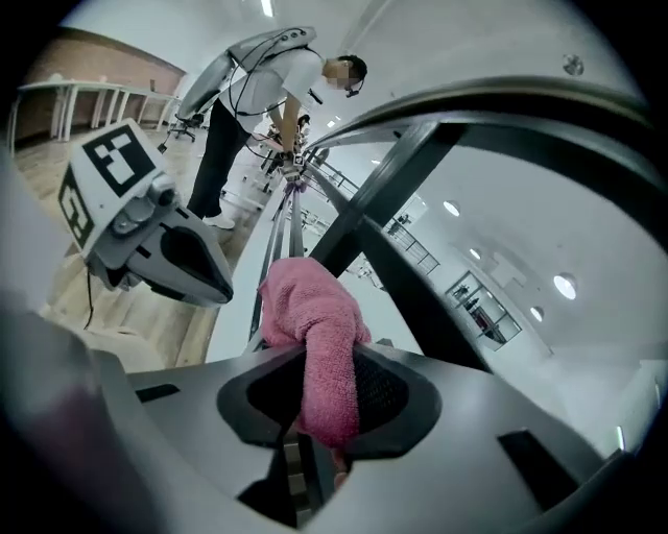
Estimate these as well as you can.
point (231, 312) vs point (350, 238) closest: point (350, 238)
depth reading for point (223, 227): 1.20 m
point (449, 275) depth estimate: 6.61 m
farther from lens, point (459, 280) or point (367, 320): point (459, 280)
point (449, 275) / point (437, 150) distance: 8.53 m
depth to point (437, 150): 0.16 m
